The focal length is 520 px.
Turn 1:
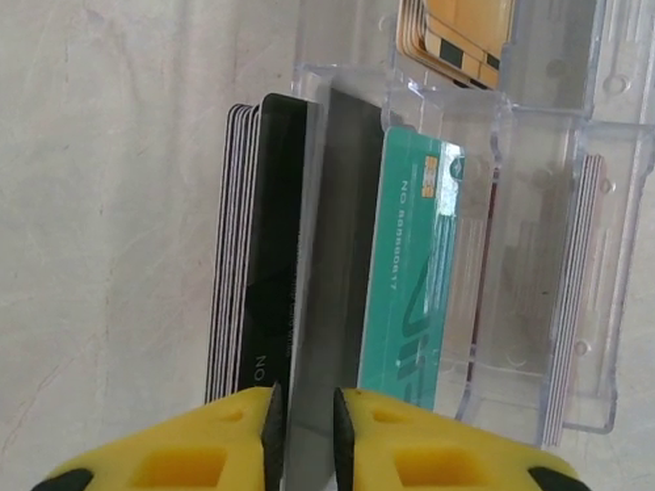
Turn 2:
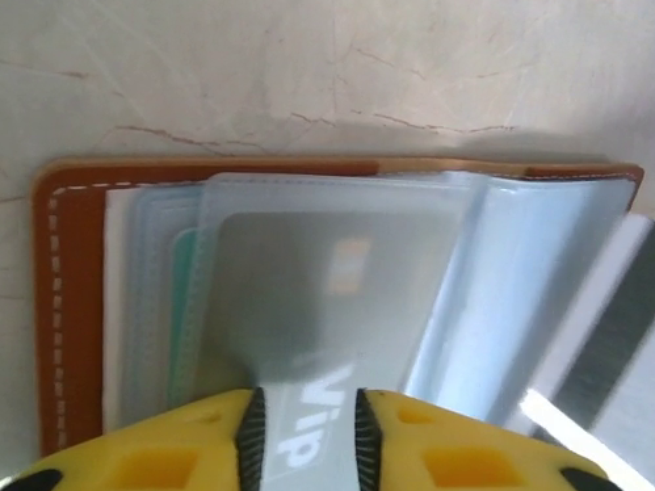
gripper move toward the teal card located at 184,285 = 1.9 centimeters left, then 2.8 centimeters up, then 0.0 centimeters back.
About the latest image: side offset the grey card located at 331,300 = 0.4 centimeters right.
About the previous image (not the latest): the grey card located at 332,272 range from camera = 11.3 centimeters.
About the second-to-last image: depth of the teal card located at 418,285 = 13.9 centimeters.
